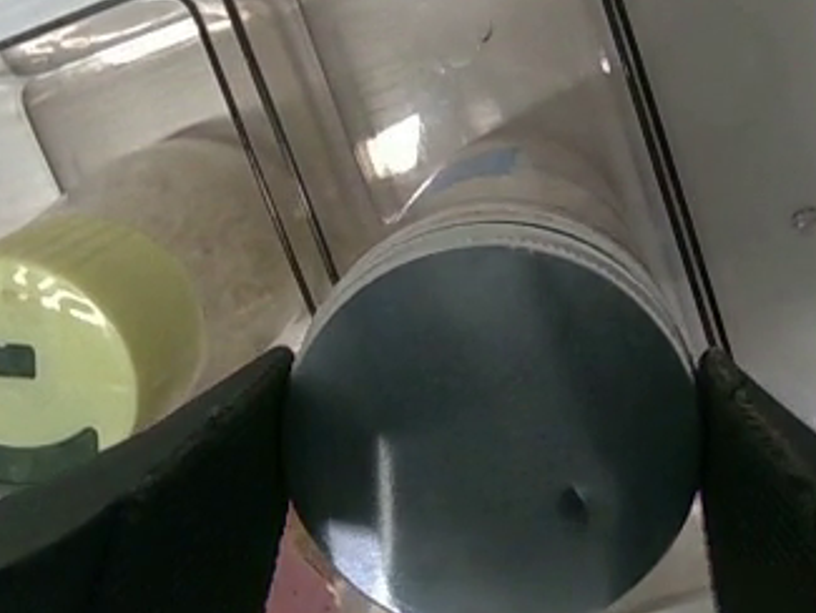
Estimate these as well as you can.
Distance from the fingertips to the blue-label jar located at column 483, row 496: two centimetres.
